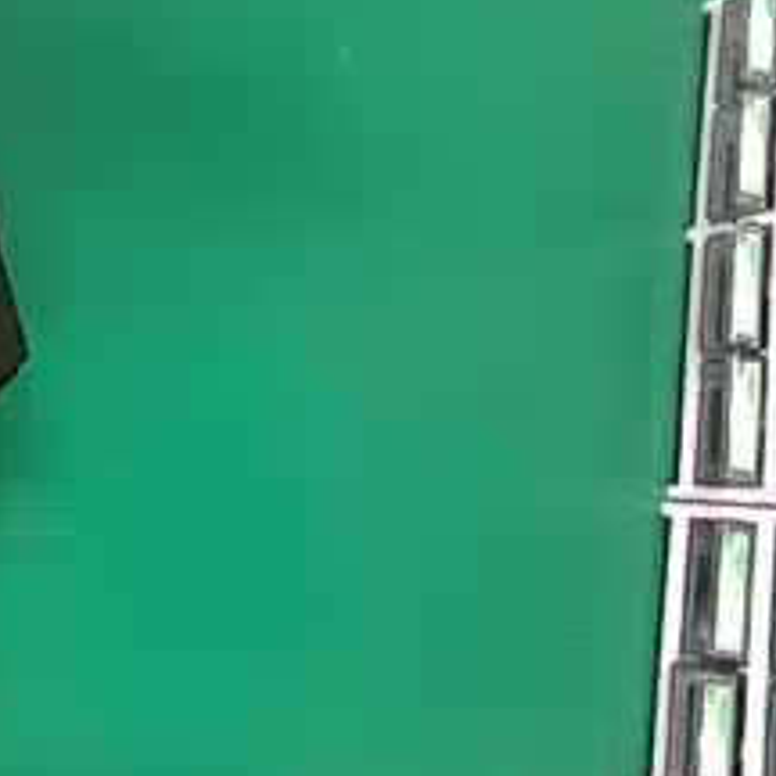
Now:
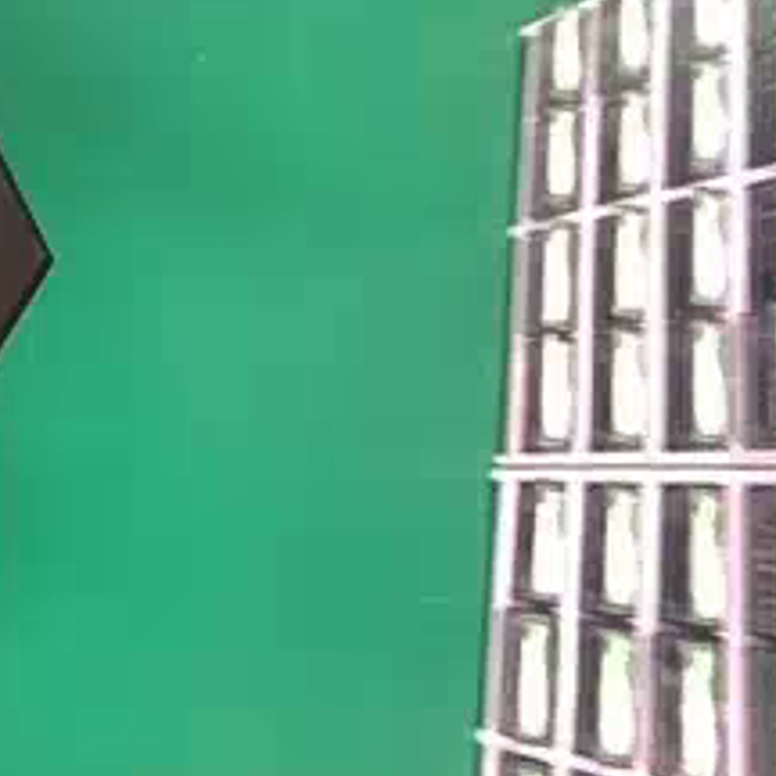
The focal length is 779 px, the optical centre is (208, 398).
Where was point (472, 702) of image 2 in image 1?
[634, 765]
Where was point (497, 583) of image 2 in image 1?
[667, 635]
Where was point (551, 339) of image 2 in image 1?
[738, 358]
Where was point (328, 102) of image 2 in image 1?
[486, 92]
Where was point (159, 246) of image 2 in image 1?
[302, 253]
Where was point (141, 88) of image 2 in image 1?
[286, 81]
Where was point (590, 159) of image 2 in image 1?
out of view
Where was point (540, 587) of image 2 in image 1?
[723, 643]
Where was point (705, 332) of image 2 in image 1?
out of view
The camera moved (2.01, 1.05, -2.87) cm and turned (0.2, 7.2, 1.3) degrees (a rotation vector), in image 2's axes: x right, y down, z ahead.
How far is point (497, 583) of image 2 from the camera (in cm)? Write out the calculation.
In image 1: (667, 635)
Lens distortion: small
With the camera's turn undone = (667, 635) rotated by (-0.2, -7.2, -1.3) degrees = (549, 614)
Disparity in x = 549 − 497 = 52 px
Pixels from centre = 549 − 208 = 341 px
Depth = (focal length × move right − pixels from centre × move ahead) ÷ disparity = (779 × 2.01 − 341 × (-2.87)) ÷ 52 = (1565.79 − (-978.67)) ÷ 52 = 2544.46 ÷ 52 = 48.9 cm
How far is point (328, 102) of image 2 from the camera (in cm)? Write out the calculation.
In image 1: (486, 92)
Lens distortion: small
With the camera's turn undone = (486, 92) rotated by (-0.2, -7.2, -1.3) degrees = (373, 101)
Disparity in x = 373 − 328 = 45 px
Pixels from centre = 373 − 208 = 165 px
Depth = (focal length × move right − pixels from centre × move ahead) ÷ disparity = (779 × 2.01 − 165 × (-2.87)) ÷ 45 = (1565.79 − (-473.55)) ÷ 45 = 2039.34 ÷ 45 = 45.3 cm
